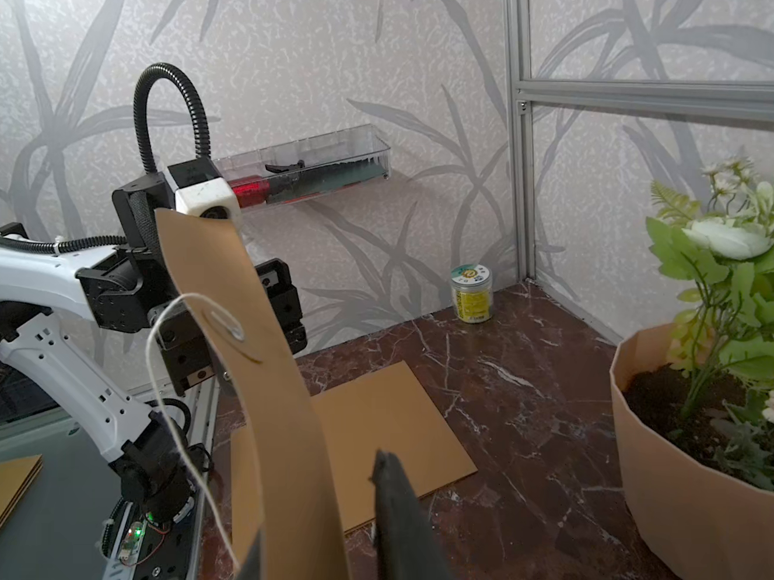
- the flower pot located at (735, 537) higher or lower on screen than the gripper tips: Lower.
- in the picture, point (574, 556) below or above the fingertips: Below.
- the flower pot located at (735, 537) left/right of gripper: Right.
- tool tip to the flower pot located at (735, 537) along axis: 0.126 metres.
